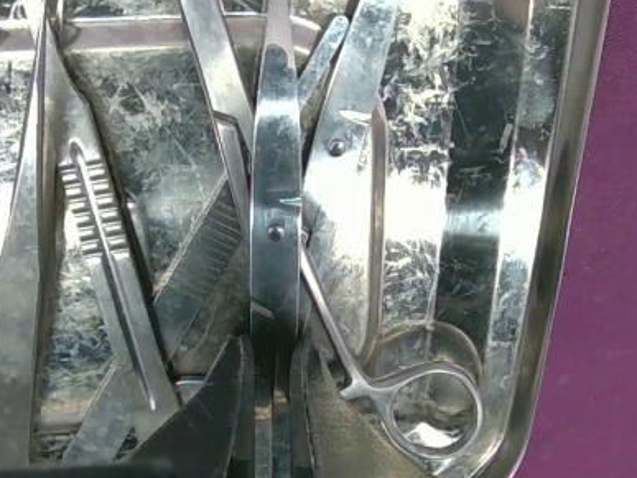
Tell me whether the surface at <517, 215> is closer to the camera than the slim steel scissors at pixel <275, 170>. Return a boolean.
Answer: false
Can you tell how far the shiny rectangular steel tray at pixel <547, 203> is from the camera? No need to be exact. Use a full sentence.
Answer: From the viewpoint of this photo, the shiny rectangular steel tray at pixel <547, 203> is 0.14 m away.
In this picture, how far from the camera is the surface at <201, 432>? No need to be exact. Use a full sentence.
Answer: Looking through the camera, the surface at <201, 432> is about 0.09 m away.
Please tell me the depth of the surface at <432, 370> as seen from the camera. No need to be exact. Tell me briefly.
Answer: The camera depth at the surface at <432, 370> is 0.16 m.
